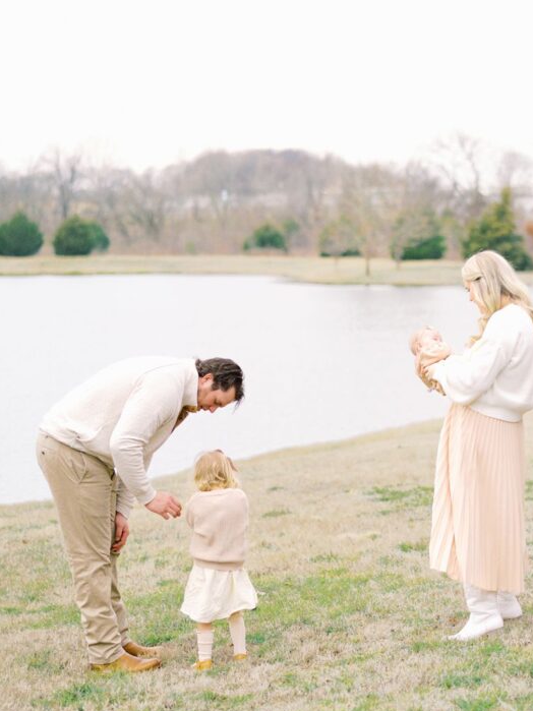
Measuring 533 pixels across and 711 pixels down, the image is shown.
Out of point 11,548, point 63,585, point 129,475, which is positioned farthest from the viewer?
point 11,548

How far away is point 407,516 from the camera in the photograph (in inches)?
385

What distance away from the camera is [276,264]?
7850 cm

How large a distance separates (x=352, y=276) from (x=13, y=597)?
5954 cm

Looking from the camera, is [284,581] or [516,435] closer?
[516,435]

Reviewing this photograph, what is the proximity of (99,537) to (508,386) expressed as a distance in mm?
2100

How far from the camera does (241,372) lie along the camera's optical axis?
5.24 meters

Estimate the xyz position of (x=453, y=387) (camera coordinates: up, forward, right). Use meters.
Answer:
(-0.15, 5.28, 0.89)

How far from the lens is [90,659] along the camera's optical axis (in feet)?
18.6

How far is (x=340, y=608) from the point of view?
255 inches

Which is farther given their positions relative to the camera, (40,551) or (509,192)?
(509,192)

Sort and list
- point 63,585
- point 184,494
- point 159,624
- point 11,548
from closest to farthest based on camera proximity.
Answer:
point 159,624 < point 63,585 < point 11,548 < point 184,494

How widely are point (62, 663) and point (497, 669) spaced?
7.46 ft

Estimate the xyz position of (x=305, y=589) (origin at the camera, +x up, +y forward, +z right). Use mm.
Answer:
(-1482, 7124, 250)

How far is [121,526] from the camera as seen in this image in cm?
565

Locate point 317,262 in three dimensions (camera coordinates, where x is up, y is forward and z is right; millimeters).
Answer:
(6607, 79002, 3667)

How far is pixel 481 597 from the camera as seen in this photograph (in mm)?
5506

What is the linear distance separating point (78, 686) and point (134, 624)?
4.26 ft

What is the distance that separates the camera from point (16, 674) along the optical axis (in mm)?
5702

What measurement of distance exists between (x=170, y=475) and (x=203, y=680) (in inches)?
373

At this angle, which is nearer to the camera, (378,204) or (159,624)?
(159,624)

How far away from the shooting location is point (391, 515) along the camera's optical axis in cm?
988

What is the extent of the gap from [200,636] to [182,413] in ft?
3.64
